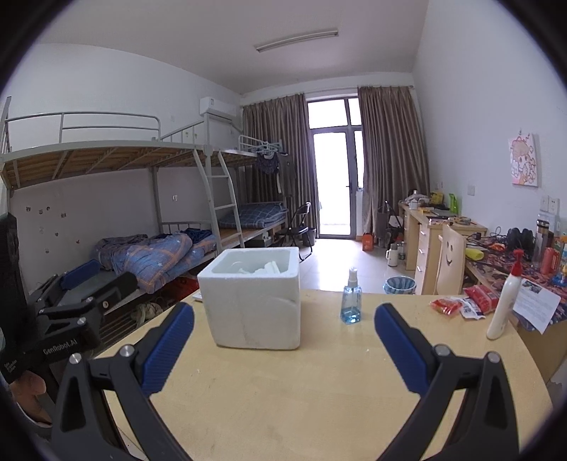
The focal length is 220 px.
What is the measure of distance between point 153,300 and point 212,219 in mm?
924

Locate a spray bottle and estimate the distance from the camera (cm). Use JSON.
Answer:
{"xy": [351, 301], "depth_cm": 44.0}

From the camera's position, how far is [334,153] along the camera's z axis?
3581mm

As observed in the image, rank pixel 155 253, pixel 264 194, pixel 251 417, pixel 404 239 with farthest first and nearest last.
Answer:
pixel 264 194 > pixel 404 239 > pixel 155 253 > pixel 251 417

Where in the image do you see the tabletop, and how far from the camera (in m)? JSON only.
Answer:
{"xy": [319, 390], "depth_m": 0.282}

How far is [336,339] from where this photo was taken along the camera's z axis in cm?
40.3

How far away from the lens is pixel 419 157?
2831 millimetres

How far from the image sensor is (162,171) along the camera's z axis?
2435 millimetres

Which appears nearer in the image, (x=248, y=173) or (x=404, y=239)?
(x=404, y=239)

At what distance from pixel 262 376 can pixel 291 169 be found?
12.026 ft

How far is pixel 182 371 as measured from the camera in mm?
321

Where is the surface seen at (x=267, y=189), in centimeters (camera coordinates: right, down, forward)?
(-32.0, -98.0, 402.7)

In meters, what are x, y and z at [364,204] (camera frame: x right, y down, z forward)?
(1.355, -0.620, 3.471)

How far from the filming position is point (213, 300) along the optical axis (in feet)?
1.192

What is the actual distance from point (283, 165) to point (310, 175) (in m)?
0.527

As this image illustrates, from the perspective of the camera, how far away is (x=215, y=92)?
10.160 ft

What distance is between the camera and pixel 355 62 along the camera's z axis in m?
2.499

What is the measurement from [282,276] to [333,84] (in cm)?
405.5

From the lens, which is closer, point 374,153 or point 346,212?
point 374,153
